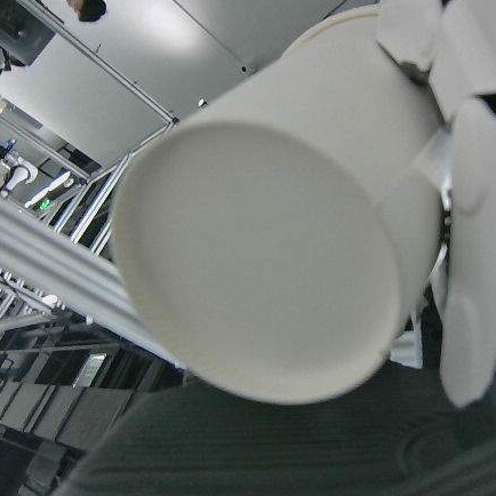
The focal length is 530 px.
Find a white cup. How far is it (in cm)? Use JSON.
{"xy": [277, 222], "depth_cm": 9.8}
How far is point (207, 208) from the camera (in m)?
0.10
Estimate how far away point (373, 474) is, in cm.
9.4
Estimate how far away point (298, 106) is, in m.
0.10
